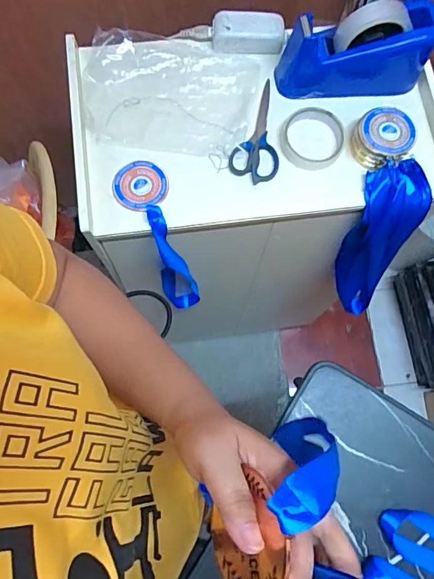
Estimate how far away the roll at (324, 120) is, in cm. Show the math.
Endpoints: (279, 138), (344, 138)
Physical size ≈ 9.2 cm
Size in the image = 344 - 279 = 65 px
Focal length ≈ 450 px
Distance = focal length · physical size / size in the image = 450 · 9.2 / 65 = 63.7 cm
